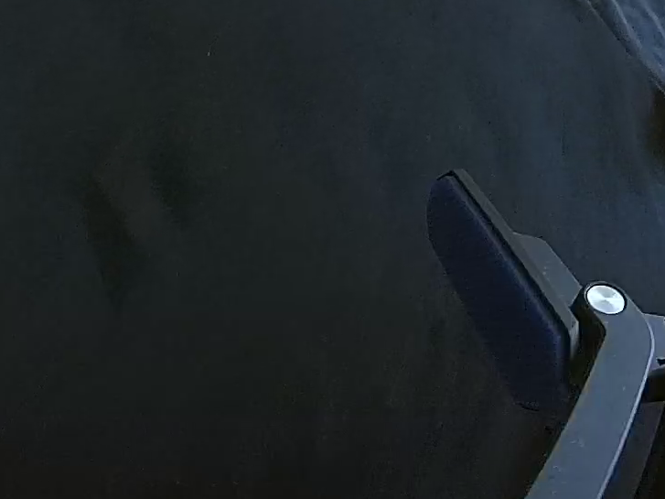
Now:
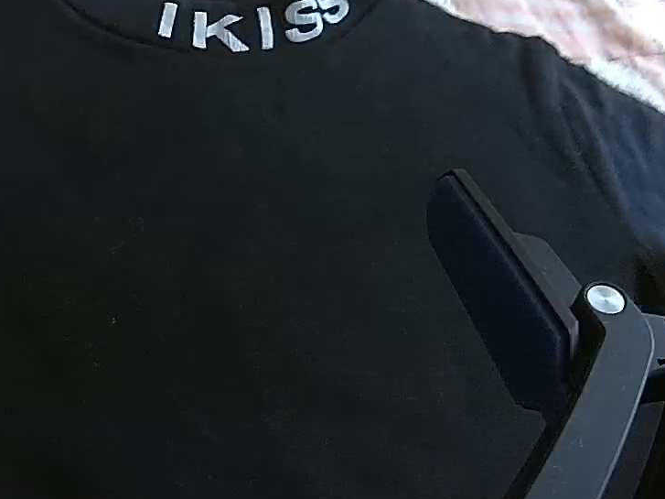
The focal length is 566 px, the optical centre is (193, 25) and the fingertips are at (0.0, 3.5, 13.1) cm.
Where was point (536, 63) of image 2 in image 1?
out of view
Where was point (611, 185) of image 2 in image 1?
[625, 32]
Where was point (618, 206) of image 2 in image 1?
[632, 47]
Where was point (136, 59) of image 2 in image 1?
out of view
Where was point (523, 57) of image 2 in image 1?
out of view
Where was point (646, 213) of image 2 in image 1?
[662, 61]
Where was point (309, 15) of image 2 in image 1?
out of view
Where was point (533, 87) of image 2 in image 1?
out of view
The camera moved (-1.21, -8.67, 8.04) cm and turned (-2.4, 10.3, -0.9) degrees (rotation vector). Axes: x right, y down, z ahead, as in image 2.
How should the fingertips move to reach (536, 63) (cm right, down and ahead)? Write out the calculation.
Match in image 1: out of view, so can't triangulate
Estimated depth ≈ 25.5 cm
Right of the camera ≈ 17.8 cm
Down from the camera ≈ 2.0 cm
From the fingertips = (right, down, depth) − fingertips = (17.8, 2.0, 25.5) − (0.0, 3.5, 13.1) = (17.8, -1.5, 12.4) cm
Would the fingertips close on that exact spot? no
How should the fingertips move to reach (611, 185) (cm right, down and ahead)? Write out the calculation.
Match in image 1: (625, 32)
Lens distortion: too large to triangulate
Estimated depth ≈ 22.2 cm
Right of the camera ≈ 21.3 cm
Down from the camera ≈ 8.2 cm
From the fingertips = (right, down, depth) − fingertips = (21.3, 8.2, 22.2) − (0.0, 3.5, 13.1) = (21.3, 4.7, 9.1) cm
Would the fingertips close on that exact spot? no
